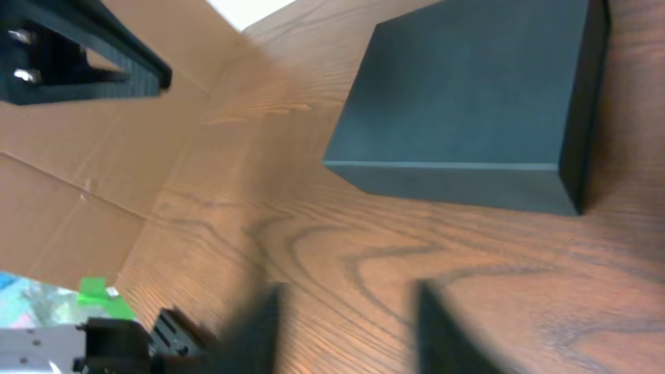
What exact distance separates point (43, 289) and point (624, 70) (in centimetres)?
106.0

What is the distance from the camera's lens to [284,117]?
1.985 ft

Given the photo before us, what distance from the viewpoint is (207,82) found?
95.5 centimetres

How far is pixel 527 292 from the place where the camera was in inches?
9.71

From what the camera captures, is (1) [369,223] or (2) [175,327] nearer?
(1) [369,223]

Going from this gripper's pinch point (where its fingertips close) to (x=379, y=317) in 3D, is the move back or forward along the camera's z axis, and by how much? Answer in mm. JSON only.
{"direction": "back", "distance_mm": 21}

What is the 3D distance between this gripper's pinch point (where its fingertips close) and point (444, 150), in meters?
0.18

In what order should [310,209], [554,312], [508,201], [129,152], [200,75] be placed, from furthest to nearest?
1. [200,75]
2. [129,152]
3. [310,209]
4. [508,201]
5. [554,312]

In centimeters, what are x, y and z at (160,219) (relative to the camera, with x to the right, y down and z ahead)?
(-40.2, 8.2, 79.9)

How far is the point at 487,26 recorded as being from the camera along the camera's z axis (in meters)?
0.27

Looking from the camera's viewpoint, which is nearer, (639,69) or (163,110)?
(639,69)

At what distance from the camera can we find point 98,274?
31.84 inches

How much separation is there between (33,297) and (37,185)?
0.25 metres

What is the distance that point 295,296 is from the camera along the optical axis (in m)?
0.40

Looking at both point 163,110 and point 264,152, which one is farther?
point 163,110

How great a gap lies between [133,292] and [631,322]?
0.81 meters

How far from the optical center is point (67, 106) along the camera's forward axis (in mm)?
749

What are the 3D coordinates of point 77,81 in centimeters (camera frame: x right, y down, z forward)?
(-14.0, -5.8, 18.5)

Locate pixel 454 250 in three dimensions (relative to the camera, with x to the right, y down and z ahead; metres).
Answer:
(0.110, 0.058, 0.296)

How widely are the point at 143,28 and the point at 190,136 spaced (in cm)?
28.8

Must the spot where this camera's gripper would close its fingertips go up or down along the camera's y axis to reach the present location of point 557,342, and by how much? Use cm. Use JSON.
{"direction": "down", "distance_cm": 7.0}

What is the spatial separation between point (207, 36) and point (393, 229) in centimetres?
86.7

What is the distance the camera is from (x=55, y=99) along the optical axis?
183 mm

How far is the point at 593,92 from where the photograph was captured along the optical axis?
0.831ft

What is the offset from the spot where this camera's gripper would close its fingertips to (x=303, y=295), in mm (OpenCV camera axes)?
(-29, 94, 298)

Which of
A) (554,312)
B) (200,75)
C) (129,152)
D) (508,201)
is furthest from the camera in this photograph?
(200,75)

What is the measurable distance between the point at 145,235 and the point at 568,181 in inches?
33.96
